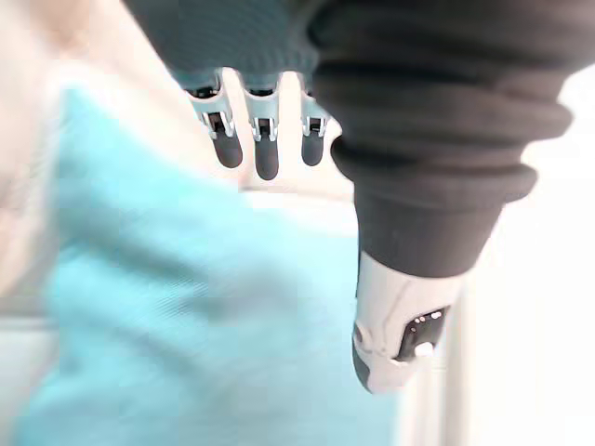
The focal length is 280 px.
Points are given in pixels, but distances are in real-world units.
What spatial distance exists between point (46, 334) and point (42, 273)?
32 millimetres

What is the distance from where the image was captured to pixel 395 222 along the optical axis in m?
0.06

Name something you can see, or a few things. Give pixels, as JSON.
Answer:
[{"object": "cushion", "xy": [187, 325]}]

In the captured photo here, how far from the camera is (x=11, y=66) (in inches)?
5.25

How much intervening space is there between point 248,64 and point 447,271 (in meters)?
0.07

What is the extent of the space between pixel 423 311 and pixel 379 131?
4.5 cm

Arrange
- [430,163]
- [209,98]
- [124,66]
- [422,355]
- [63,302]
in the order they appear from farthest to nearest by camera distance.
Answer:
[124,66], [63,302], [209,98], [422,355], [430,163]

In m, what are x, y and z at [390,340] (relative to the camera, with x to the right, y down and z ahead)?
(0.025, 0.032, 0.080)

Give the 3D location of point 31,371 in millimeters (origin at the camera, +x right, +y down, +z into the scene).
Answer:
(-136, 70, 137)

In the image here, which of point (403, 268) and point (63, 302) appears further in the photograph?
point (63, 302)

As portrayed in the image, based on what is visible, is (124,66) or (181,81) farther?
(124,66)

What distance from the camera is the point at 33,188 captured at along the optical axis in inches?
5.77

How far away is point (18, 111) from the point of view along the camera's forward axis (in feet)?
0.45

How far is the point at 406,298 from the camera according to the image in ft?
0.23

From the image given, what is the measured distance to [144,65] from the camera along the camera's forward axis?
20.0cm

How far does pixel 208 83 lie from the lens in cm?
9.7

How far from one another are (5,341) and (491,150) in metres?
0.20

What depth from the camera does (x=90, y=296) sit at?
0.16 m
